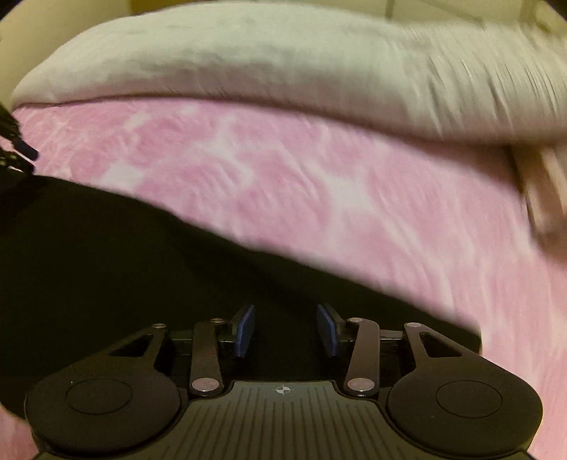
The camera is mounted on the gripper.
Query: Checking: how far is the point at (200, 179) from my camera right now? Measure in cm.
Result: 27.0 centimeters
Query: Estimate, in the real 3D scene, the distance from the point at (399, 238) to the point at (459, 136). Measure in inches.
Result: 7.6 inches
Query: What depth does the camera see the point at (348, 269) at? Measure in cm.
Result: 20.3 centimeters
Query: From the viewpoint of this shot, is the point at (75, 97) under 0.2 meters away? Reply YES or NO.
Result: NO
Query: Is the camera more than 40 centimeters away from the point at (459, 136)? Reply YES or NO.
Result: NO
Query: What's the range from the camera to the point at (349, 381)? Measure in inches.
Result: 2.4 inches
